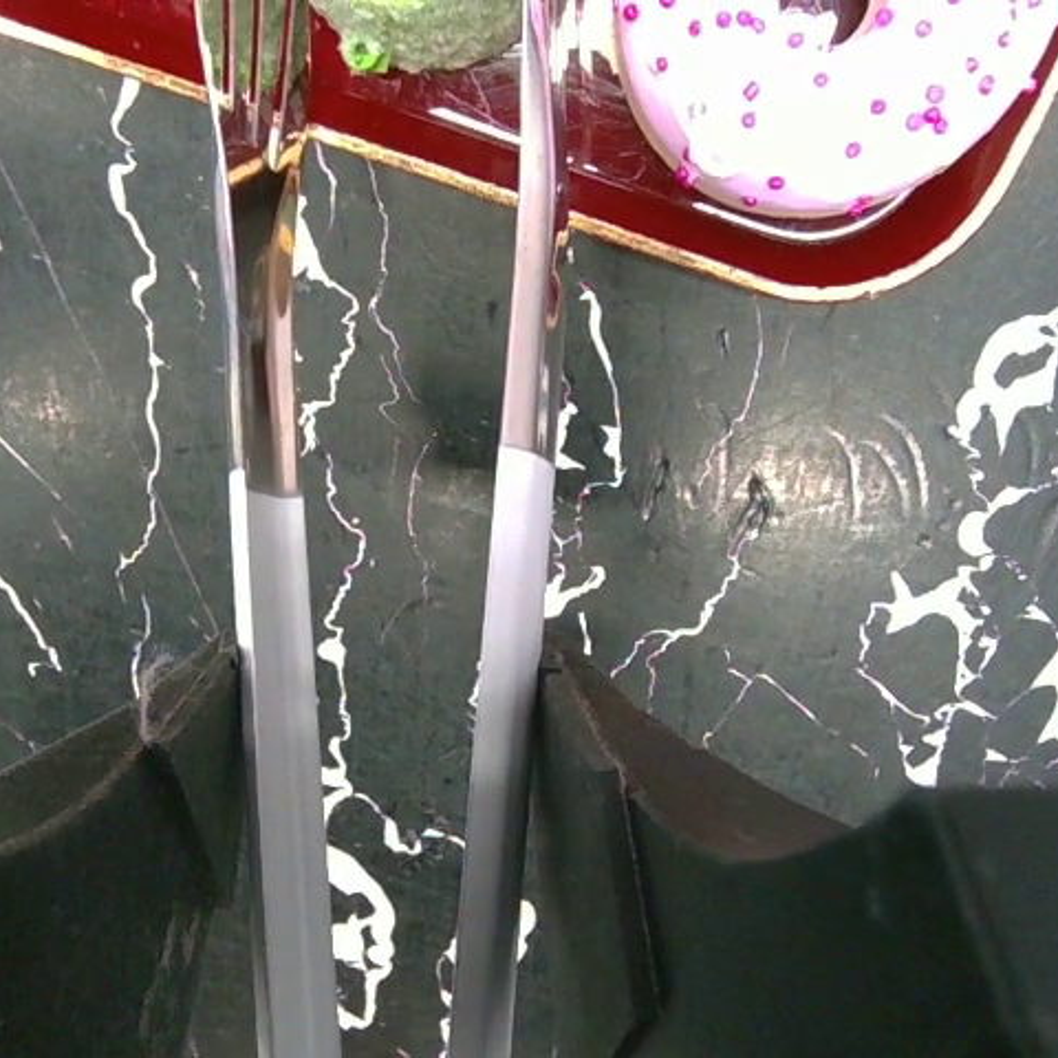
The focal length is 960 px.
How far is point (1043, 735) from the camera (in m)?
0.216
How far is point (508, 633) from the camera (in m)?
0.127
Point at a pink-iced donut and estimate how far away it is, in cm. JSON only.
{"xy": [805, 126], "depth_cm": 15.1}
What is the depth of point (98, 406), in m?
0.230
